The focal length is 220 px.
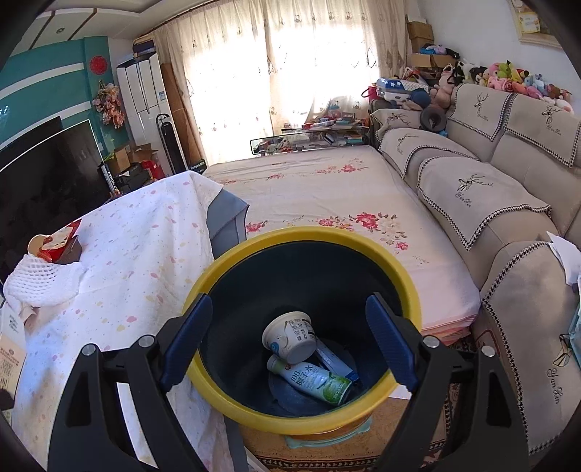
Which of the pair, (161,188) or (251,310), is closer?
(251,310)

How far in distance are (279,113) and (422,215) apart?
207.4 centimetres

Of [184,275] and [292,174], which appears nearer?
[184,275]

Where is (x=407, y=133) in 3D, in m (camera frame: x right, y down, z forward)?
(0.838, -0.730, 1.286)

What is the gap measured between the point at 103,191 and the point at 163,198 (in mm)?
1961

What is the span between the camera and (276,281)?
11.92 inches

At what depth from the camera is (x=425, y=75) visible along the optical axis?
150.5 cm

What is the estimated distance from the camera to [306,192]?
1.428 metres

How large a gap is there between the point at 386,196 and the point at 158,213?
1.253 m

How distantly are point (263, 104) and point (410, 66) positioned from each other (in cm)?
182.3

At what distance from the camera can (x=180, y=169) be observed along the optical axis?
221.8 centimetres

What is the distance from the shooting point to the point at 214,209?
410mm

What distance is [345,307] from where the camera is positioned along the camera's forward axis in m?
0.297

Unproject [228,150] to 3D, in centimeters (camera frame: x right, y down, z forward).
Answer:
(-75.6, -110.9, 262.3)

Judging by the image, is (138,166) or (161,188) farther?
(138,166)

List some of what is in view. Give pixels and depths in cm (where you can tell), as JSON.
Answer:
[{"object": "sofa", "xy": [490, 181]}, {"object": "green-and-white bottle", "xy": [312, 378], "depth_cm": 30.0}, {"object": "blue carton", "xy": [332, 359], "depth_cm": 34.4}, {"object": "white cup", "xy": [290, 335], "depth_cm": 31.7}]

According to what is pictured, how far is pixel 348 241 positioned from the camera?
26.0 cm

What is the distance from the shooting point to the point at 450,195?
0.772m
